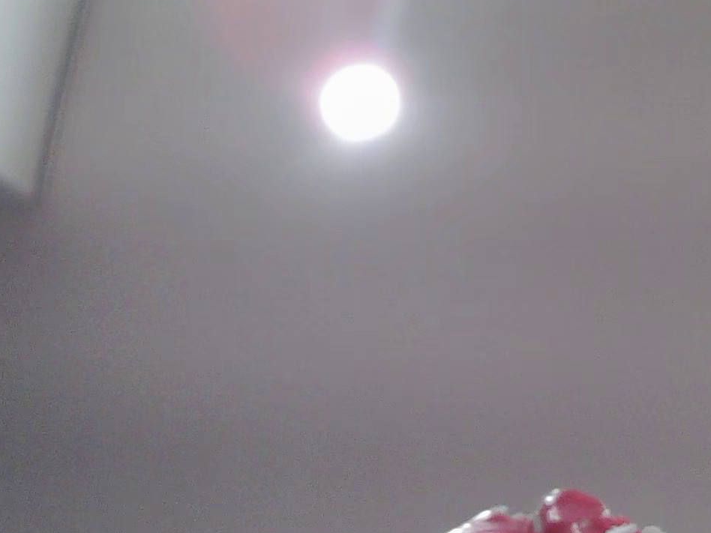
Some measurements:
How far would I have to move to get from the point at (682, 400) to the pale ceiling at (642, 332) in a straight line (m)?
about 0.08 m
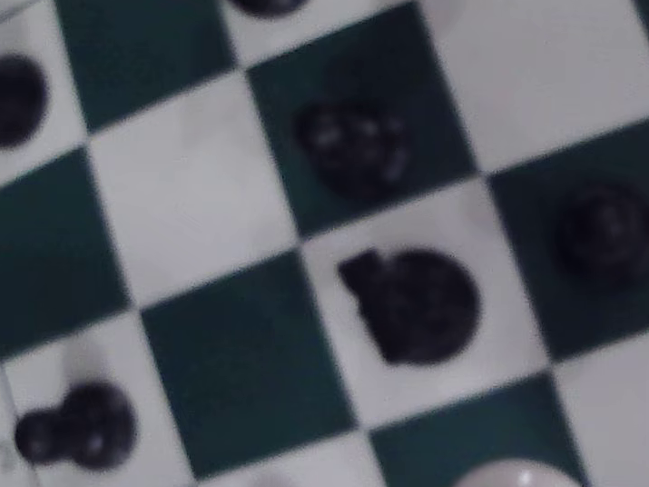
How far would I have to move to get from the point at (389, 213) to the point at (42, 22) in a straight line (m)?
about 0.09 m
